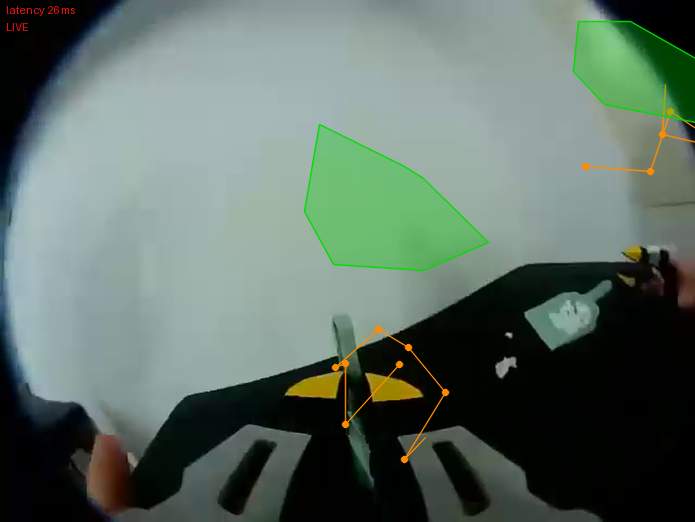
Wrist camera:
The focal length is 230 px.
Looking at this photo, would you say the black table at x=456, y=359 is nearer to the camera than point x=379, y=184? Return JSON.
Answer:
{"value": true}
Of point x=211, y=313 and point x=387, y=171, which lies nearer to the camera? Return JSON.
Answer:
{"value": "point x=211, y=313"}
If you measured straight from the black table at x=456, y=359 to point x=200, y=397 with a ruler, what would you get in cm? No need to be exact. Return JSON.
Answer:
{"value_cm": 59}
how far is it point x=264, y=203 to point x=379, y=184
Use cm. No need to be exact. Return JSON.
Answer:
{"value_cm": 29}
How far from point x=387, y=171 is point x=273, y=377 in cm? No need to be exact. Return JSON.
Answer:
{"value_cm": 60}
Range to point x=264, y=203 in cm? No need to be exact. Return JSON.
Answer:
{"value_cm": 48}
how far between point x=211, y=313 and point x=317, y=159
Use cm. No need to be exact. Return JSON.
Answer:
{"value_cm": 45}
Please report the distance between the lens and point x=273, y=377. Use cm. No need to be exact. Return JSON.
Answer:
{"value_cm": 48}
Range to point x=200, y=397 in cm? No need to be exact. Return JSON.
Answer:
{"value_cm": 41}
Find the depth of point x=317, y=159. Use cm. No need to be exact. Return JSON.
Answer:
{"value_cm": 52}
